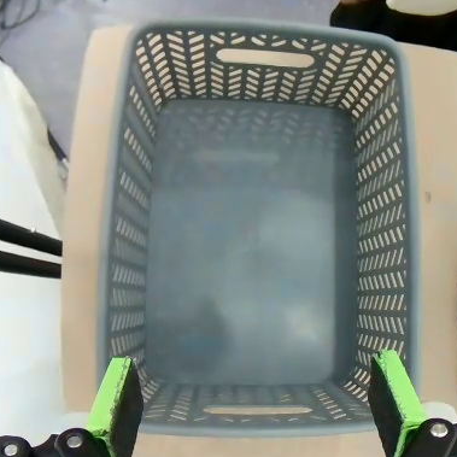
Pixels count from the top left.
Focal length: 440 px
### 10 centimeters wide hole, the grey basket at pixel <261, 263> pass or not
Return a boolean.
False

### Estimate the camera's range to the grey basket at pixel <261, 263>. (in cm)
It's roughly 41.5 centimeters from the lens.

